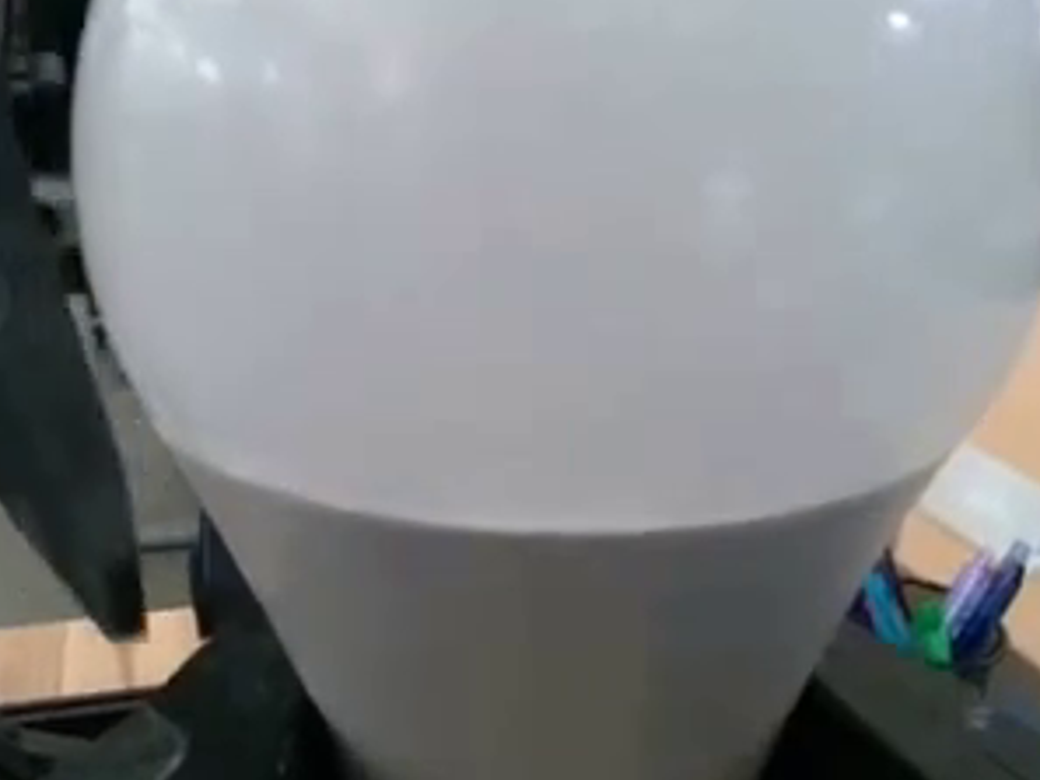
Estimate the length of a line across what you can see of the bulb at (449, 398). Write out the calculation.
Real size: about 4.7 cm
Edge pixels: (145, 398), (985, 398)
Apparent size = 985 - 145 = 840 px
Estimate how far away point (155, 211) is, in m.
0.061
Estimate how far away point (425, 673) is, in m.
0.067
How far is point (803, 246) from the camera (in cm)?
5.4
